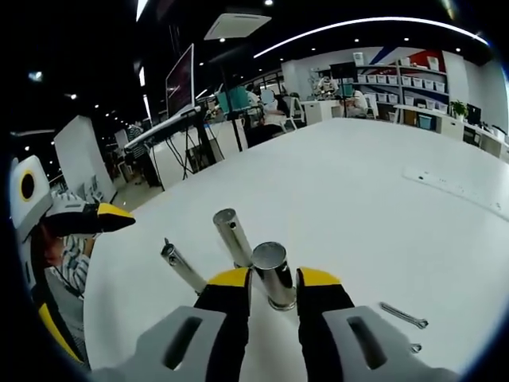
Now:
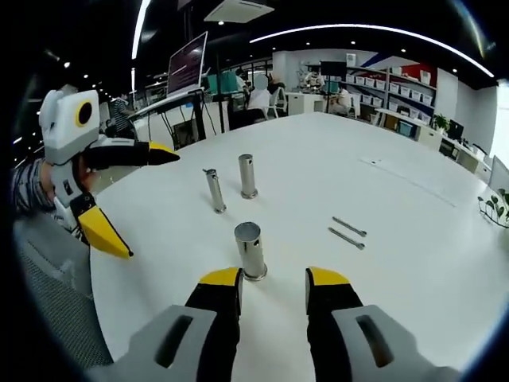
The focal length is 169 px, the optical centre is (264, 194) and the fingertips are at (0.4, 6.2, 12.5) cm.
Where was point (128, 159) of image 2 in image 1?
[81, 227]
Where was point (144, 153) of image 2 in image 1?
[95, 220]
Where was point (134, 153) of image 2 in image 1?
[85, 219]
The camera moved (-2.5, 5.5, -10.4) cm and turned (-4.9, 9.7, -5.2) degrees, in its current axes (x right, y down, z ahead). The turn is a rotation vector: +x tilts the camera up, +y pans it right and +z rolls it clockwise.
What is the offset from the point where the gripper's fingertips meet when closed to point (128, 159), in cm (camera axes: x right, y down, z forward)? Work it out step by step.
Match in image 1: (81, 227)
Lens distortion: too large to triangulate
Depth ≈ 15.7 cm
Right of the camera ≈ -17.2 cm
Down from the camera ≈ -4.4 cm
Offset = (right, down, depth) − fingertips = (-17.2, -4.4, 15.7) − (0.4, 6.2, 12.5) = (-17.6, -10.6, 3.2) cm
Would closing now pinch that exact spot? no
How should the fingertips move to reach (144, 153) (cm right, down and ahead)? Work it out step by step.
Match in image 1: (95, 220)
Lens distortion: too large to triangulate
Depth ≈ 16.9 cm
Right of the camera ≈ -15.3 cm
Down from the camera ≈ -5.1 cm
Offset = (right, down, depth) − fingertips = (-15.3, -5.1, 16.9) − (0.4, 6.2, 12.5) = (-15.7, -11.3, 4.4) cm
Would closing now pinch that exact spot? no
